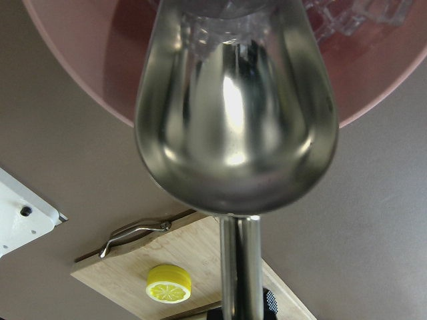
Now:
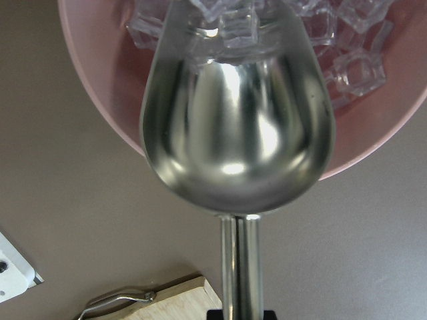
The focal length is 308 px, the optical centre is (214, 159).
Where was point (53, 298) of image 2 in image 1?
[80, 232]
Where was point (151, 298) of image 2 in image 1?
[167, 227]
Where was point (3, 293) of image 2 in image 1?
[34, 232]
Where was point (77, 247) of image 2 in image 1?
[91, 188]
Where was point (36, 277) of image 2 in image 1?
[60, 216]
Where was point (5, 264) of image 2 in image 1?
[29, 208]
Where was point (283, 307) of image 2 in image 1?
[291, 227]
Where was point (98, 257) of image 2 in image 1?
[112, 196]
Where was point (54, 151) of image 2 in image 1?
[47, 100]
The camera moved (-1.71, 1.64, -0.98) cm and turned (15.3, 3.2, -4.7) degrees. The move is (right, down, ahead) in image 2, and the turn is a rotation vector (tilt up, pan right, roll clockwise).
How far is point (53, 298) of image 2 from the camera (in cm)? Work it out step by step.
Match in image 1: (80, 232)
Lens distortion: small
With the camera's turn undone = (80, 232) rotated by (-15.3, -3.2, 4.7) degrees = (33, 317)
Shift in x = 33 − 53 = -20 px
Pixels from centre = 33 − 214 = -181 px
Depth = (focal length × move right − pixels from centre × move ahead) / shift = (308 × (-1.71) − (-181) × (-0.98)) / (-20) = (-526.68 − 177.38) / (-20) = -704.06 / (-20) = 35.2 cm
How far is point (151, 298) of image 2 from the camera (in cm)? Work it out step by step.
Match in image 1: (167, 227)
Lens distortion: small
With the camera's turn undone = (167, 227) rotated by (-15.3, -3.2, 4.7) degrees = (134, 317)
Shift in y = 317 − 298 = 19 px
Pixels from centre = 317 − 159 = 158 px
Depth = (focal length × move down − pixels from centre × move ahead) / shift = (308 × 1.64 − 158 × (-0.98)) / 19 = (505.12 − (-154.84)) / 19 = 659.96 / 19 = 34.7 cm
